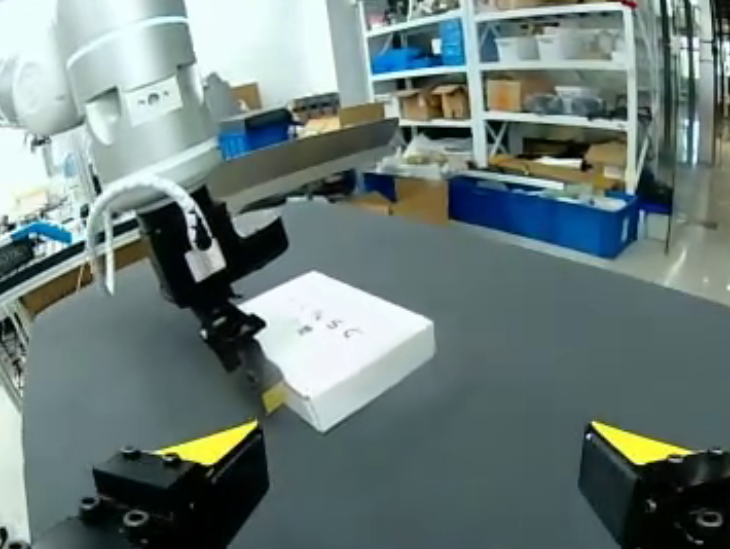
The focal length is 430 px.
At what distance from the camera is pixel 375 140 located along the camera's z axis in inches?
100.41

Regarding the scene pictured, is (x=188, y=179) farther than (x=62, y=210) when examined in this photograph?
No

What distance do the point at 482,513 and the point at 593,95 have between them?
2718 millimetres

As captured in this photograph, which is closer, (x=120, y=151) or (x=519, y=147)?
(x=120, y=151)

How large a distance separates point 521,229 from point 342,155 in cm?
115.6

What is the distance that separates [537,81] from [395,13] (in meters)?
1.546

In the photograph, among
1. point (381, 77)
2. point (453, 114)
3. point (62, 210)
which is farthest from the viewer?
point (381, 77)

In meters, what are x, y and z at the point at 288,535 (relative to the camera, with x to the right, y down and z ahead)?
(-0.056, 0.171, 0.248)

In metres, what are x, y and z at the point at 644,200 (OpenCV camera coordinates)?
(1.595, -0.443, 2.096)

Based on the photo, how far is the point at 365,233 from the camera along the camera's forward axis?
0.754m

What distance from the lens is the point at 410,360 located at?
38.4cm

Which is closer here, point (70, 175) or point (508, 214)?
point (70, 175)

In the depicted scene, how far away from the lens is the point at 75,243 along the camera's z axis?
126.3 centimetres

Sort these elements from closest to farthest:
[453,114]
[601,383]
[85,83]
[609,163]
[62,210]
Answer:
[85,83] < [601,383] < [62,210] < [609,163] < [453,114]

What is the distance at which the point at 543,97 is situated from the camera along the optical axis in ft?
7.960

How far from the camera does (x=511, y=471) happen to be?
0.264 m

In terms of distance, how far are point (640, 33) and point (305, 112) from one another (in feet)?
8.593

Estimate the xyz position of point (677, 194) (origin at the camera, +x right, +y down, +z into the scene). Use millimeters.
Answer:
(1840, -499, 2060)

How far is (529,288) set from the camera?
0.487 metres

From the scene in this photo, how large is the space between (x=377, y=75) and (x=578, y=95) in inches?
74.14

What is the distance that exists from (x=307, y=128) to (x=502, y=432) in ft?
8.477

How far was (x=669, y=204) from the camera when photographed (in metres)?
1.965

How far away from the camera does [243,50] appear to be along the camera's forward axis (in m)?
3.252
